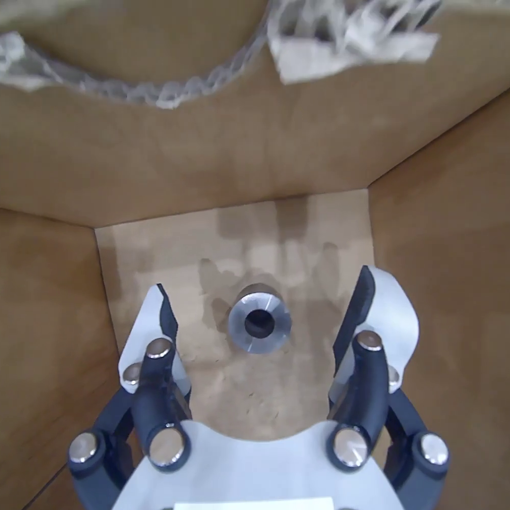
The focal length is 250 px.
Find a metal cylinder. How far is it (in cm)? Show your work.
Position in the image: (258, 318)
Opposite edges: (246, 350), (276, 290)
Size in the image = √((276 - 246)² + (350 - 290)²) = 67 px
Actual size ≈ 4.1 cm
Distance = focal length × actual size / size in the image = 250 × 4.1 / 67 = 15.3 cm
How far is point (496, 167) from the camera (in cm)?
9.0
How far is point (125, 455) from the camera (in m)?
0.076
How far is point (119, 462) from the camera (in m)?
0.072
